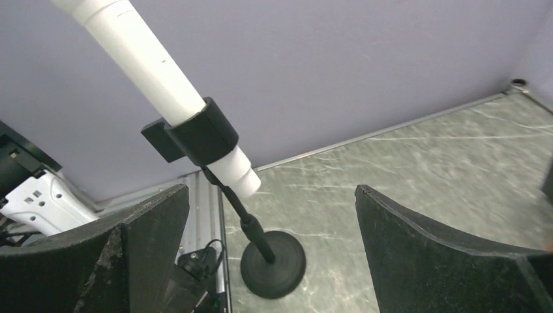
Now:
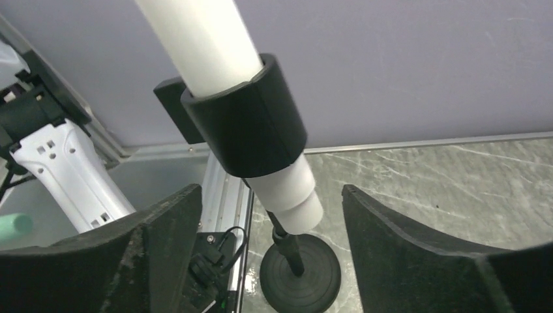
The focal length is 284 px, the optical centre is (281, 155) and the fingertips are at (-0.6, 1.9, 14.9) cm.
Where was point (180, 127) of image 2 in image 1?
[162, 151]
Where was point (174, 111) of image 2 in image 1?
[156, 141]
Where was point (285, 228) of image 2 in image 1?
[239, 196]
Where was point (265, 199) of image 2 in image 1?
[222, 176]
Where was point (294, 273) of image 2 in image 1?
[267, 262]
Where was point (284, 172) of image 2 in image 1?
[230, 157]
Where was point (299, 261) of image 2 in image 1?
[268, 247]
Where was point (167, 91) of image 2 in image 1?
[150, 130]
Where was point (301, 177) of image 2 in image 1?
[240, 159]
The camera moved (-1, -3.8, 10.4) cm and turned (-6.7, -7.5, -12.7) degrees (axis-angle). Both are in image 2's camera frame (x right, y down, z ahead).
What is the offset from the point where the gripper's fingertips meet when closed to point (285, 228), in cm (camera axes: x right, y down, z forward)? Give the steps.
Same point in image 1: (239, 196)
Lens distortion: small
Without the rotation = (239, 196) rotated by (6.7, 7.5, 12.7) degrees = (272, 157)
Parallax in y = 157 − 228 = -71 px
Pixels from centre = 157 − 155 = 2 px
Depth = (focal length × move down − pixels from centre × move ahead) ÷ parallax = (284 × (-3.8) − 2 × 10.4) ÷ (-71) = (-1079.2 − 20.8) ÷ (-71) = -1100 ÷ (-71) = 15.5 cm
Right of the camera = (x − centre x) × depth ÷ focal length = (285 − 281) × 15.5 ÷ 284 = 0.2 cm
Down from the camera = (y − centre y) × depth ÷ focal length = (228 − 155) × 15.5 ÷ 284 = 4.0 cm
From the fingertips = (right, down, depth) − fingertips = (0.2, 4.0, 15.5) − (-0.6, 1.9, 14.9) = (0.8, 2.1, 0.6) cm
Would closing now pinch that exact spot? no
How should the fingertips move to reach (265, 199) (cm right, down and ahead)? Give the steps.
Same point in image 1: (222, 176)
Lens distortion: small
Without the rotation = (222, 176) rotated by (6.7, 7.5, 12.7) degrees = (260, 134)
Parallax in y = 134 − 199 = -65 px
Pixels from centre = 134 − 155 = -21 px
Depth = (focal length × move down − pixels from centre × move ahead) ÷ parallax = (284 × (-3.8) − (-21) × 10.4) ÷ (-65) = (-1079.2 − (-218.4)) ÷ (-65) = -860.8 ÷ (-65) = 13.2 cm
Right of the camera = (x − centre x) × depth ÷ focal length = (265 − 281) × 13.2 ÷ 284 = -0.7 cm
Down from the camera = (y − centre y) × depth ÷ focal length = (199 − 155) × 13.2 ÷ 284 = 2.0 cm
From the fingertips = (right, down, depth) − fingertips = (-0.7, 2.0, 13.2) − (-0.6, 1.9, 14.9) = (-0.1, 0.1, -1.7) cm
Would closing now pinch that exact spot? maybe
